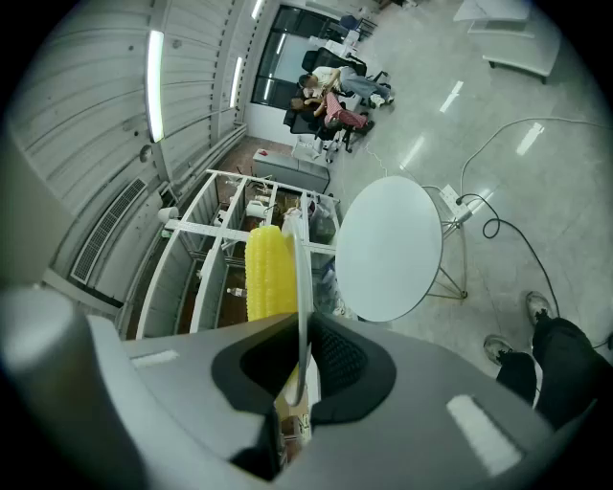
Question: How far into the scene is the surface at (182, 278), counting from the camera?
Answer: I'd say 1226 millimetres.

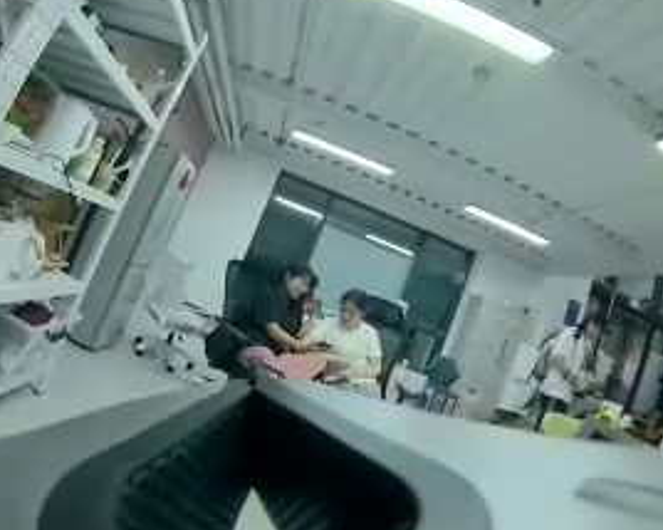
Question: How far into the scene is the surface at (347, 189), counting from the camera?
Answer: I'd say 4777 millimetres.

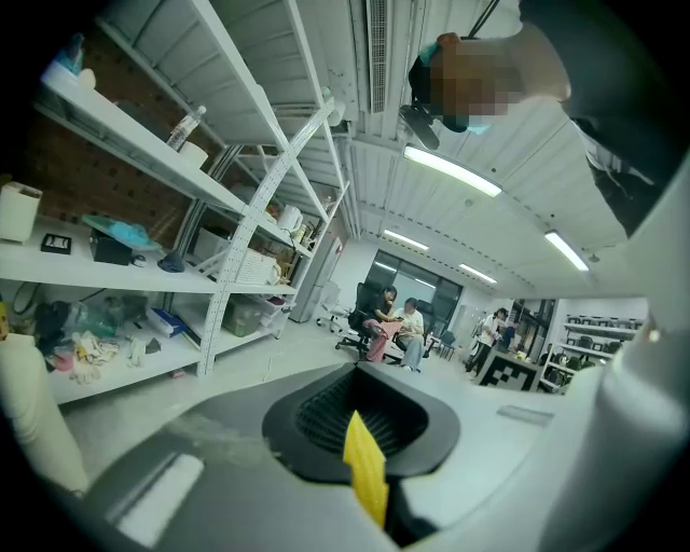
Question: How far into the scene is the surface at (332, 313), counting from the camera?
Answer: I'd say 2588 millimetres.

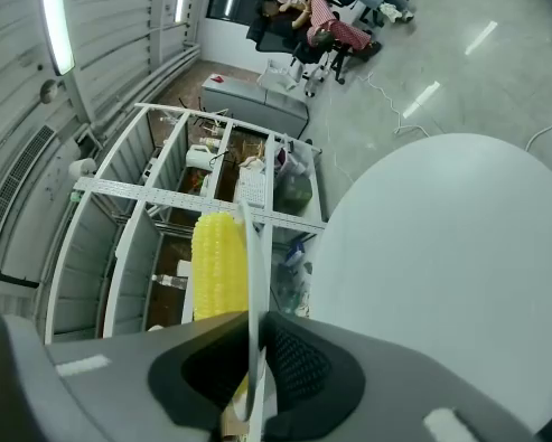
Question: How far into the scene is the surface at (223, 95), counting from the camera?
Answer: I'd say 1761 millimetres.

